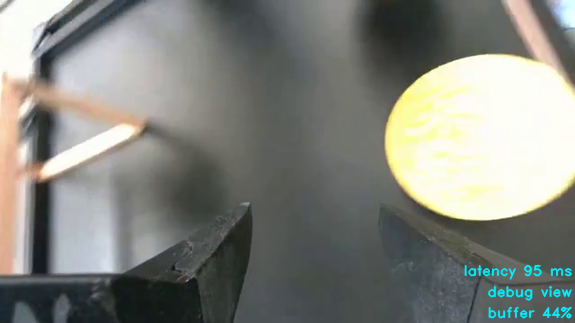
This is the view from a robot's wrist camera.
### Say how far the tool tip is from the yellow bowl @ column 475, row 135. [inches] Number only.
8

